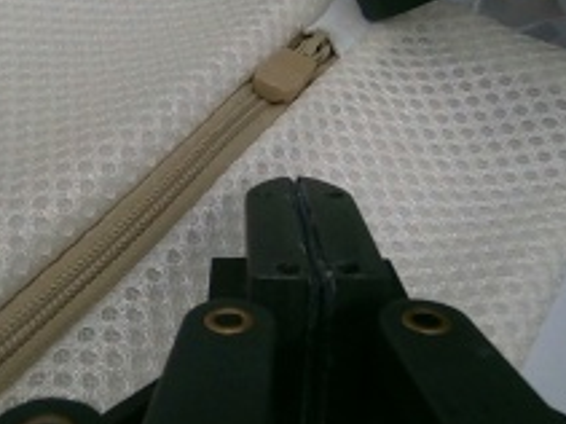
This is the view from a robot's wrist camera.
Check whether the distance from the camera to the tan zipper seen at (x=68, y=277) is below 200 millimetres. (Y/N)
Answer: Y.
I'd like the distance from the camera to pixel (x=478, y=154). I need it in millimetres. Roughly is fine.
Answer: 108
What's the z-distance of pixel (x=401, y=63) from the camera, in millimetres? Roughly is fine.
Answer: 121
Depth of pixel (x=73, y=288) from the viewer, in millimetres? Roughly is fine.
Answer: 94
